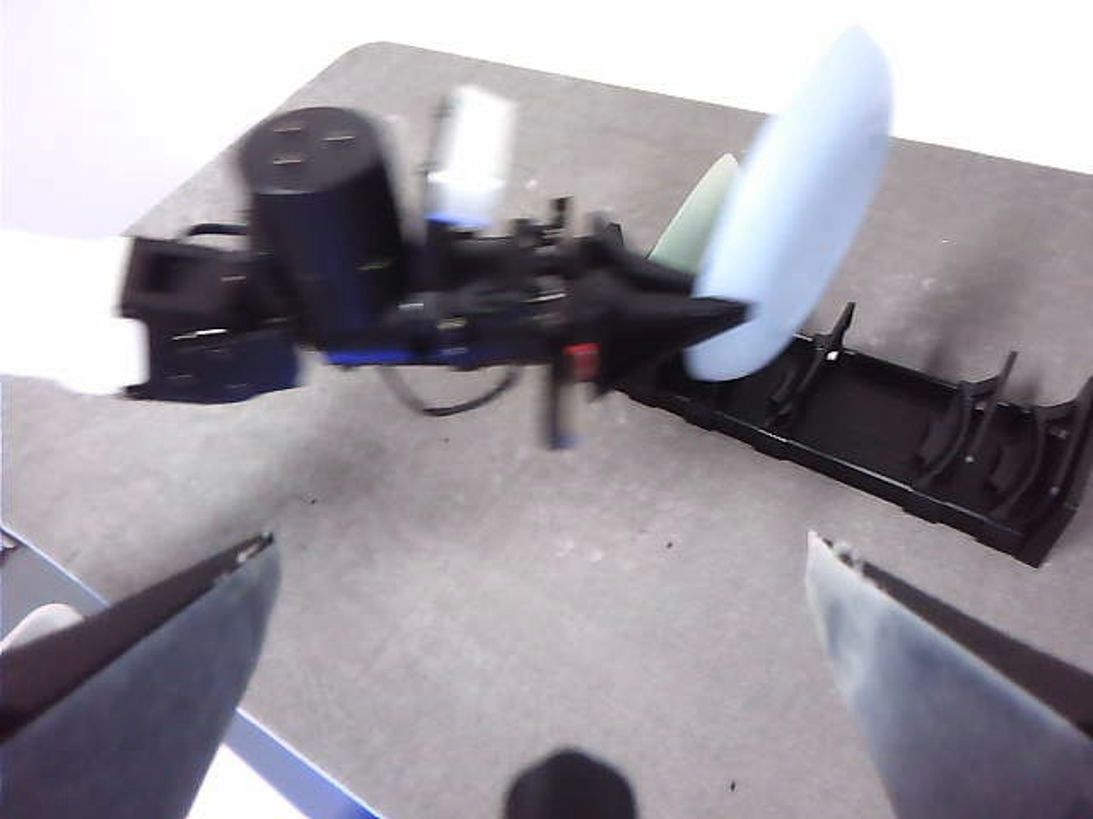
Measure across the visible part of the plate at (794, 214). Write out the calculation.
Physical size: about 19.4 cm
Edges: (713, 381), (871, 37)
Size in the image = sqrt((871 - 713)^2 + (381 - 37)^2) = 379 px
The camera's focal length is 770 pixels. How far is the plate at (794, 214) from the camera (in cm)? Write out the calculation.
Distance = focal length * physical size / size in the image = 770 * 19.4 / 379 = 39.4 cm
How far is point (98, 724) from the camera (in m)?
0.083
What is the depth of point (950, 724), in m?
0.097
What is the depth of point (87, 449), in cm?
71.8
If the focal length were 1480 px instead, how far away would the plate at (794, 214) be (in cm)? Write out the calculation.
Distance = focal length * physical size / size in the image = 1480 * 19.4 / 379 = 75.8 cm
